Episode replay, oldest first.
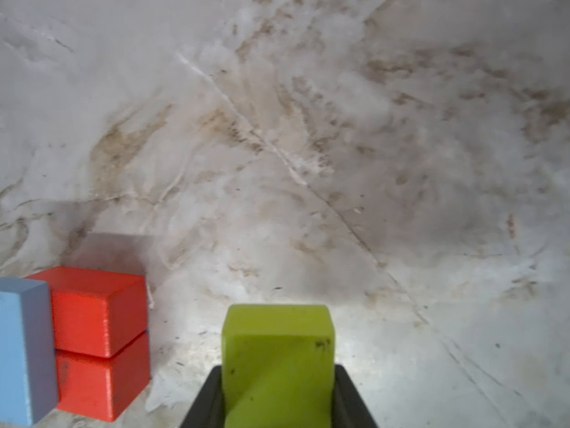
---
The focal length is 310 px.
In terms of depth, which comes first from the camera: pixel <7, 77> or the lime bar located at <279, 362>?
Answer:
The lime bar located at <279, 362>.
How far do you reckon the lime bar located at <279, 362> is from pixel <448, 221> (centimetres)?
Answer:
9.6 cm.
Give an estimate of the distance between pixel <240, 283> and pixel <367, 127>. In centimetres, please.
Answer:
9.3 cm.
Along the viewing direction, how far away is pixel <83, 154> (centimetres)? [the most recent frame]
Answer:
16.6 cm.
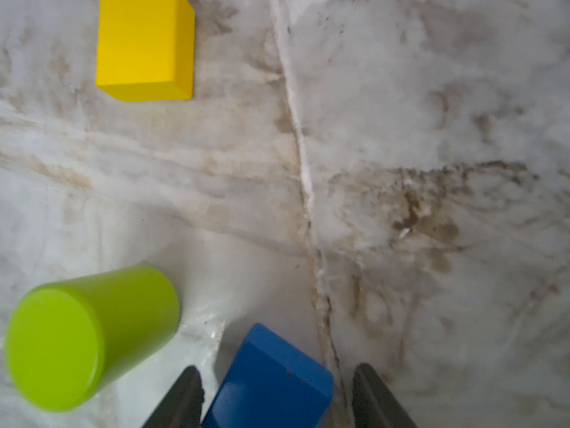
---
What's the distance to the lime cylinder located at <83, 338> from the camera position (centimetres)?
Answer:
7.4 cm.
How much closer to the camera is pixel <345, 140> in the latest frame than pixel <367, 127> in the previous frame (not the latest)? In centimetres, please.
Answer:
3.3 cm.
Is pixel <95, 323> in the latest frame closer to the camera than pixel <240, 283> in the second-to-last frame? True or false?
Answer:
True.
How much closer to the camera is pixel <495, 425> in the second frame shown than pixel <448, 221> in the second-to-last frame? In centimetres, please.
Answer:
4.1 cm.
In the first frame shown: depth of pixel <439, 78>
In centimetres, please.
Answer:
12.7 cm.
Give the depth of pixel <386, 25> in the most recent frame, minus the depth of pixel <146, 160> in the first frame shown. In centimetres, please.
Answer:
-5.9 cm.
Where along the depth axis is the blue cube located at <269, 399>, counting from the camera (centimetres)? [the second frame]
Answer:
9.0 cm.
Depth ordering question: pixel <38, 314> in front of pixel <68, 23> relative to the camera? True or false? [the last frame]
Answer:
True.
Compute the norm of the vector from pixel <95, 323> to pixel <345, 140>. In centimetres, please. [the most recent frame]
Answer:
8.7 cm.
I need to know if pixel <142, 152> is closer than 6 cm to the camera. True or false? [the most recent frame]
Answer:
False.
